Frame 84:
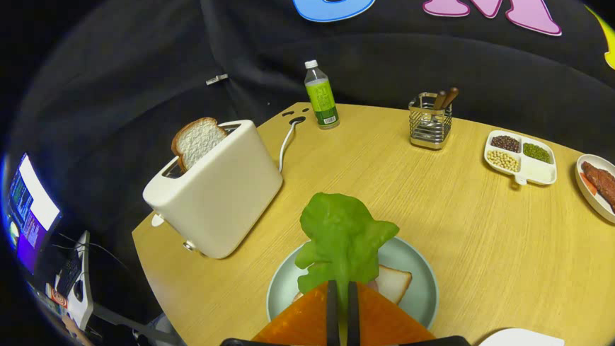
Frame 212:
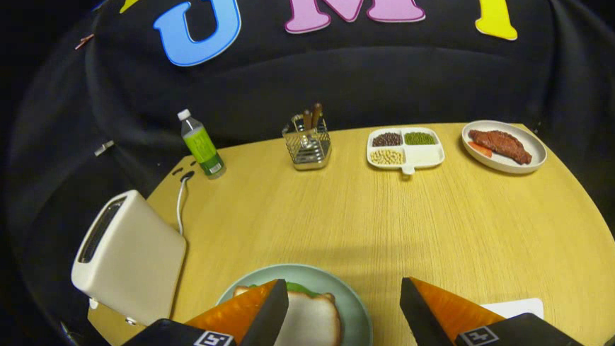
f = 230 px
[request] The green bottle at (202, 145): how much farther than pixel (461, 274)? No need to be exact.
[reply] ~13 inches.
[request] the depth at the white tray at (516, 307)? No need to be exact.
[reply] ~5 inches.
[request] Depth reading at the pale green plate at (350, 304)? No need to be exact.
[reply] ~8 inches.
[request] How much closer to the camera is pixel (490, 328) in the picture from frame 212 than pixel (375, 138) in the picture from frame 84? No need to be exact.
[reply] 18 inches.
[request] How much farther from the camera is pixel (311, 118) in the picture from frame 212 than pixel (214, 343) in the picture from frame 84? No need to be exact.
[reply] 6 inches.
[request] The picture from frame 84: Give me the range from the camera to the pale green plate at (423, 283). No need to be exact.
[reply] ~8 inches.
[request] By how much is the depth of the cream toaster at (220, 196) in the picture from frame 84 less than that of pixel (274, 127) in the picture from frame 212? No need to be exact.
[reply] 14 inches.
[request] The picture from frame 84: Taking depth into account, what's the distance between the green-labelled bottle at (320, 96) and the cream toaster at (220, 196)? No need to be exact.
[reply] ~15 inches.
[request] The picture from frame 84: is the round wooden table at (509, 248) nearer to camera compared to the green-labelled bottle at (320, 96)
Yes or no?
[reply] Yes.
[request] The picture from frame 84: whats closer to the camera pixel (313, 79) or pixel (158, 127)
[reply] Pixel (313, 79).
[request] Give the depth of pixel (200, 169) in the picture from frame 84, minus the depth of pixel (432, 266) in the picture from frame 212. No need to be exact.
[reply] 2 inches.
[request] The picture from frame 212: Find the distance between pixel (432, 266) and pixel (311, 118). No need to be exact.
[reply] ~13 inches.
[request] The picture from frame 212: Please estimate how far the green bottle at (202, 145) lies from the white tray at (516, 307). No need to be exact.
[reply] ~27 inches.
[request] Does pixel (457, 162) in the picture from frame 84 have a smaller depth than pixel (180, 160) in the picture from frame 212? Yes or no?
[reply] Yes.
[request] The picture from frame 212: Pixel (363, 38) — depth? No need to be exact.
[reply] ~18 inches.
